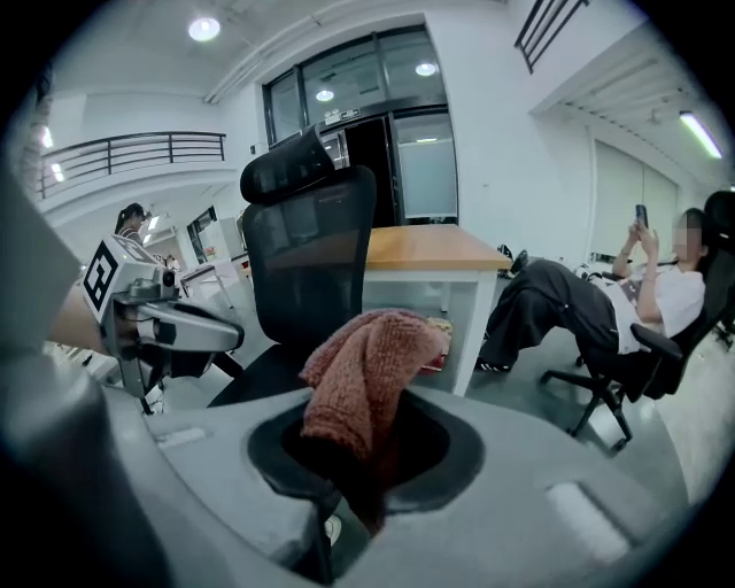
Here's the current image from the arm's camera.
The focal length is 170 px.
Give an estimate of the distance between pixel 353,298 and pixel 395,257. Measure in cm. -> 15.4 centimeters.
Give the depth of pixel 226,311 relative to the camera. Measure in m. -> 2.064 meters.
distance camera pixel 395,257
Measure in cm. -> 45.1 centimeters.
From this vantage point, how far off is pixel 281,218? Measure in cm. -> 46.4 centimeters.
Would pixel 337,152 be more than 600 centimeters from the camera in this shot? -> No.
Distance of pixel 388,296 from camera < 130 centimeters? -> No.
